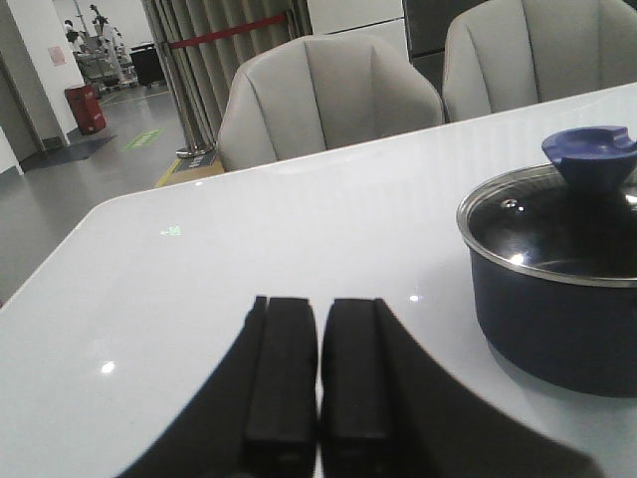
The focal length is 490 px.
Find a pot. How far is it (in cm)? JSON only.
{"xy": [544, 273], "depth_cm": 27.9}
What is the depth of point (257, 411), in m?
0.08
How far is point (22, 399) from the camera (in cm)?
42.6
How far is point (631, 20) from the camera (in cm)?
102.2
